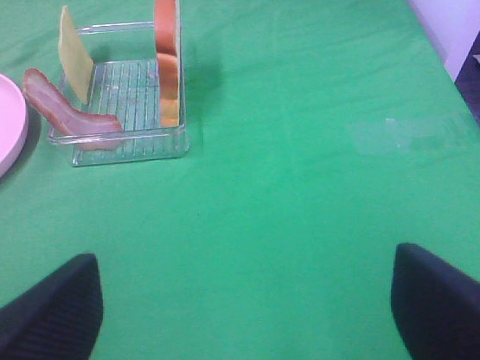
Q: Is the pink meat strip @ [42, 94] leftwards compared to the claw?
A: Yes
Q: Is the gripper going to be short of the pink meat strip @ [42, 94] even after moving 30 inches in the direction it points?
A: No
